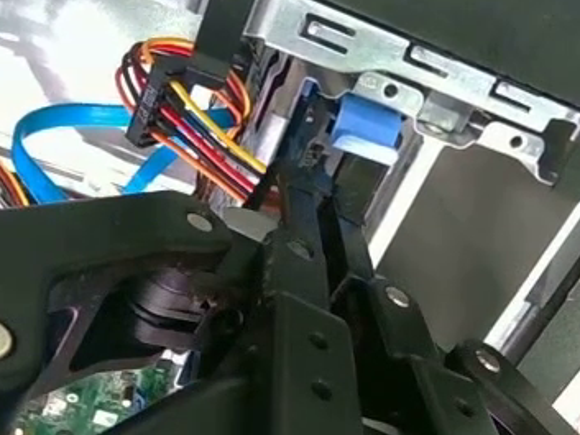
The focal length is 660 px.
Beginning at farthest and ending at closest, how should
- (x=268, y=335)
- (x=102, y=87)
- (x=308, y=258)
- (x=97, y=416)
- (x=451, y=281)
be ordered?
(x=97, y=416) > (x=102, y=87) > (x=451, y=281) > (x=308, y=258) > (x=268, y=335)

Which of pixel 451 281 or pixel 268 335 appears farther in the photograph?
pixel 451 281

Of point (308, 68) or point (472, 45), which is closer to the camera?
point (472, 45)

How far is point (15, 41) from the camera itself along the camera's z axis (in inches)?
11.78

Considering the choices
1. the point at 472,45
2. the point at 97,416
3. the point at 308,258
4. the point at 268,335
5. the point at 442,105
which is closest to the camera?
the point at 268,335

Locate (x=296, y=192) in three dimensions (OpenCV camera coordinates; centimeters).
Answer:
(0.1, -0.5, 14.7)

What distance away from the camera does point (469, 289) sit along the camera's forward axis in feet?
0.78

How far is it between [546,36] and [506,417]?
0.08 meters

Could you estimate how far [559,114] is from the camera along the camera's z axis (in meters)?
0.15

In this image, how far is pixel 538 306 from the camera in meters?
0.18

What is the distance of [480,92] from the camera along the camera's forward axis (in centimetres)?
15.1

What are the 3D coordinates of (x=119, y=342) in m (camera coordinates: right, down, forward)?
(-0.029, 0.021, 0.107)

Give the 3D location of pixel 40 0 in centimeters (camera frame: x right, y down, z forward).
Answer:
(-11.2, -9.7, 29.2)

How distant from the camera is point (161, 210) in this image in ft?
0.35

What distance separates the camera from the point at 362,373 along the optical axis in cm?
11.4

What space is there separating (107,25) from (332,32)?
0.19 metres

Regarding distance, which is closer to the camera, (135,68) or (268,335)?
(268,335)

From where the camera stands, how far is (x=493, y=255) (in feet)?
0.74

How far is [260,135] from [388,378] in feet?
0.32

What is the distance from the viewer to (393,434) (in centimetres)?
9.3

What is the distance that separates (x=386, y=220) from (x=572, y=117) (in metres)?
0.05

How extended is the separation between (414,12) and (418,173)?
0.160ft
